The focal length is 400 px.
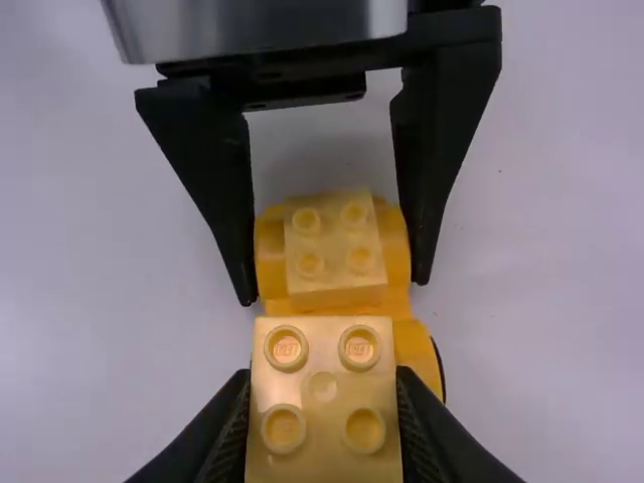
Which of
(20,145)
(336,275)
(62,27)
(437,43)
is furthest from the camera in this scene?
(62,27)

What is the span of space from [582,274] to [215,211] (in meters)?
0.15

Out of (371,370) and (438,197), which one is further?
(438,197)

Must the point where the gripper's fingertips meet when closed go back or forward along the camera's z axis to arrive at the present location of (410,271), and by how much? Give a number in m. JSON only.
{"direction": "forward", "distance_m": 0.042}

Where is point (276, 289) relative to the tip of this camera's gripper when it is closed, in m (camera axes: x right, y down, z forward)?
(-0.017, -0.020, 0.039)

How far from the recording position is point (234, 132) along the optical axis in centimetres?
13.6

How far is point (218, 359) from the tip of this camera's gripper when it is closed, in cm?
7.0

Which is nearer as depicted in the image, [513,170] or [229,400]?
[229,400]

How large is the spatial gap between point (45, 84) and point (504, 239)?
0.837 ft

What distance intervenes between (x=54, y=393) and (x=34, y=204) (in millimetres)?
90

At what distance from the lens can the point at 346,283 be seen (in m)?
0.12

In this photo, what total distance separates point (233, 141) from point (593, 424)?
6.39 inches

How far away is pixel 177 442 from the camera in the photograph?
62 mm

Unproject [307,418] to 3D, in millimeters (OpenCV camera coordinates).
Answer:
(-3, 36, 82)

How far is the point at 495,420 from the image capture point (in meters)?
0.14

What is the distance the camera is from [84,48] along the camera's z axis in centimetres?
23.2

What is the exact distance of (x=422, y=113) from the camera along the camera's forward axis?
0.400 ft

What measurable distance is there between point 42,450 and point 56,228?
92mm

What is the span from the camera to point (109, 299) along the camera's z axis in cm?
16.2

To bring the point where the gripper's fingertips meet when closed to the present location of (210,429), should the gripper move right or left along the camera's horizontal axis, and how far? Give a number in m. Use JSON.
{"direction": "left", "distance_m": 0.020}

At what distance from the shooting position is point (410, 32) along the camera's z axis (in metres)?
0.10

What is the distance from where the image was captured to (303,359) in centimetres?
8.5

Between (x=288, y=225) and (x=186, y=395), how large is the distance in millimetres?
74

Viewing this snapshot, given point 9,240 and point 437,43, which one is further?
point 9,240

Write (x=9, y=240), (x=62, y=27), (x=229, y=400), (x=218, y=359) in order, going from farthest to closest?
(x=62, y=27), (x=9, y=240), (x=218, y=359), (x=229, y=400)

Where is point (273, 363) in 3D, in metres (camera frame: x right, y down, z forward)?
(-0.011, 0.025, 0.085)

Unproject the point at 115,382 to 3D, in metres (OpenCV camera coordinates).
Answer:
(-0.078, 0.051, 0.147)
